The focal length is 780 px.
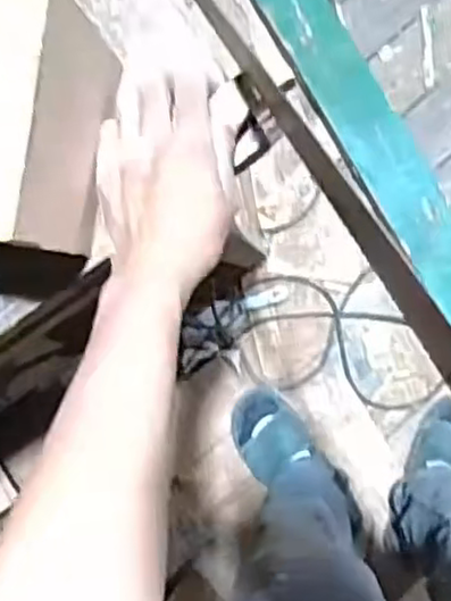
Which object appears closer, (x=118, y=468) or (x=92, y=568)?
(x=92, y=568)

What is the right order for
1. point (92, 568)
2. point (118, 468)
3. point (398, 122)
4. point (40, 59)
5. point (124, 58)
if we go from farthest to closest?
point (398, 122)
point (124, 58)
point (40, 59)
point (118, 468)
point (92, 568)

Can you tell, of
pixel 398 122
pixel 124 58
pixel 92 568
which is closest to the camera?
pixel 92 568

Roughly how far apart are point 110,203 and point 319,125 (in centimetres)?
99.5

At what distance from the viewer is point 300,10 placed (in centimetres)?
139.8

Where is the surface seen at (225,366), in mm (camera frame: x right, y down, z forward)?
(0, 120, 1410)

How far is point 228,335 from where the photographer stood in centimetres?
140.6

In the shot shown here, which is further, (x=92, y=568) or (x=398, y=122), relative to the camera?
(x=398, y=122)

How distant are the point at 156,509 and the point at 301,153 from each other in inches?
45.17

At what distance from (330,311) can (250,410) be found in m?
0.239

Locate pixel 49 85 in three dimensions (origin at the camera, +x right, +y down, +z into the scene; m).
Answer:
(-0.086, -0.105, 0.381)

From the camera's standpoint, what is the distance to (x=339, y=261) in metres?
1.431

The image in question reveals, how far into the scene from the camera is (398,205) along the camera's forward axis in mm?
1375

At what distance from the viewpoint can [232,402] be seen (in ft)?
4.457

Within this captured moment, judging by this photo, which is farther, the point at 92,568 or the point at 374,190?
the point at 374,190

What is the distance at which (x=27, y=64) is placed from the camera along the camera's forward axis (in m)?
0.365

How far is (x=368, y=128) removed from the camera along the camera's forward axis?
54.25 inches

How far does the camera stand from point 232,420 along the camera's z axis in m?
1.345

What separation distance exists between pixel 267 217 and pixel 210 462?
46.0 cm

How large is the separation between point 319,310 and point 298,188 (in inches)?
8.88

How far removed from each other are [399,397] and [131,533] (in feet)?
3.772

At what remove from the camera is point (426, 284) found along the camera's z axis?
1374 millimetres

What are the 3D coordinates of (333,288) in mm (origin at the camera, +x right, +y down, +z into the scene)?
(196, -22, 1427)
